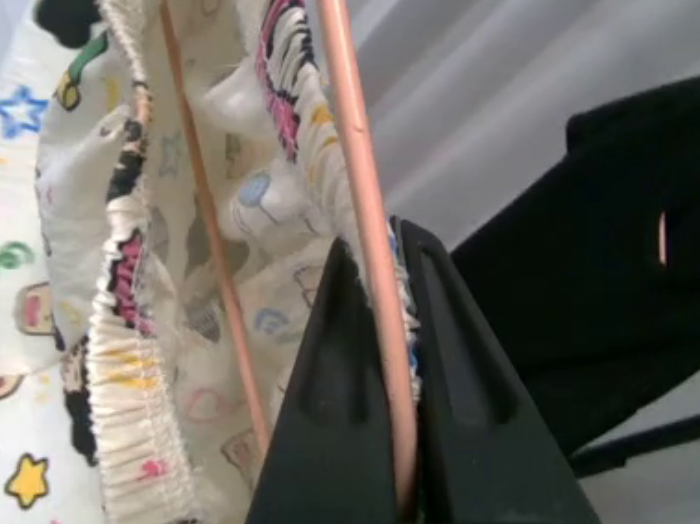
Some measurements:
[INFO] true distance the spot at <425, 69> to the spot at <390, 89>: 109 mm
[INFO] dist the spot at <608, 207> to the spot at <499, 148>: 558 mm
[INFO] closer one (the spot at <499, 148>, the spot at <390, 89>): the spot at <499, 148>
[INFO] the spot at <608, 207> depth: 601 mm
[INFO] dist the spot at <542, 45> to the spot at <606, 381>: 760 mm
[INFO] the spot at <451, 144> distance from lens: 1215 mm
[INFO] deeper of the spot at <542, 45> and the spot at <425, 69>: the spot at <425, 69>
